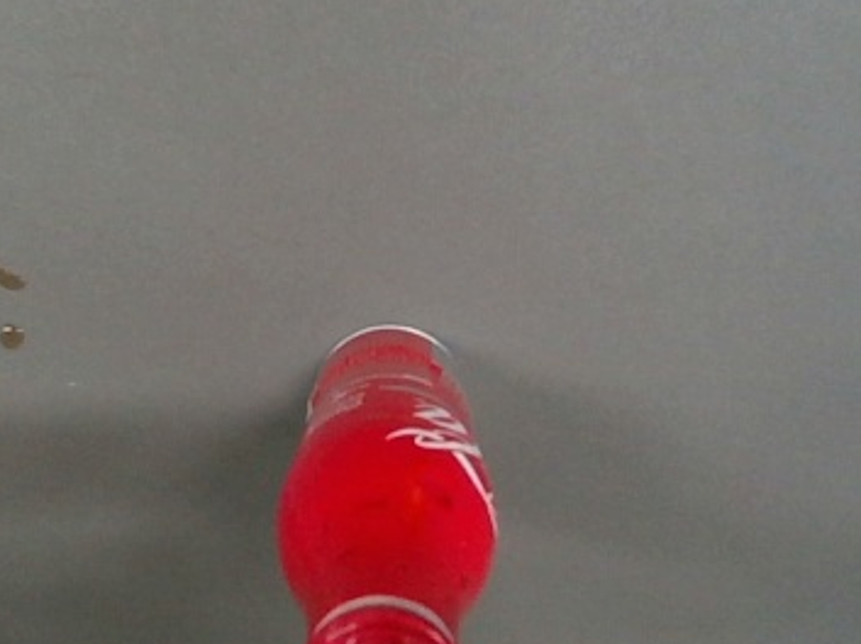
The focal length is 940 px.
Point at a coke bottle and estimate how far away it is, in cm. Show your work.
Position in the image: (384, 501)
Edges: (284, 564), (489, 564)
Span in pixels = 489 − 284 = 205 px
Physical span ≈ 4.3 cm
Distance from the camera = focal length × physical span / span in pixels = 940 × 4.3 / 205 = 19.7 cm
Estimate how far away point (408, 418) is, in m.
0.222
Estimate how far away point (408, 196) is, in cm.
30.8
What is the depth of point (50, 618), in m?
0.347
